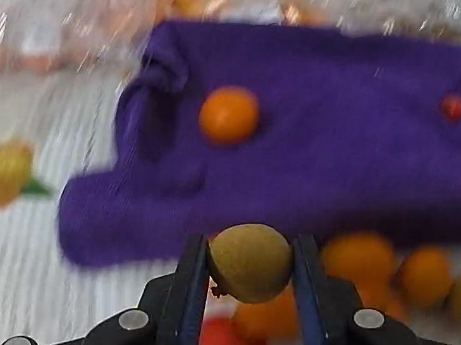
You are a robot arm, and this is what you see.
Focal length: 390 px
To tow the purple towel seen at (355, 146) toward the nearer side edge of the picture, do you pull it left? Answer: no
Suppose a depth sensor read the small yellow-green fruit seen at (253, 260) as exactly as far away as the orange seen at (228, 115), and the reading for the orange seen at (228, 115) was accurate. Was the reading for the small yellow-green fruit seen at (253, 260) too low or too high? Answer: too high
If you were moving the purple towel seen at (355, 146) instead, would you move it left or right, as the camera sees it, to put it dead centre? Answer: left
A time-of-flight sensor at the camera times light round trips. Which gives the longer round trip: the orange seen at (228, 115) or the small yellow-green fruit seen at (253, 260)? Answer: the orange
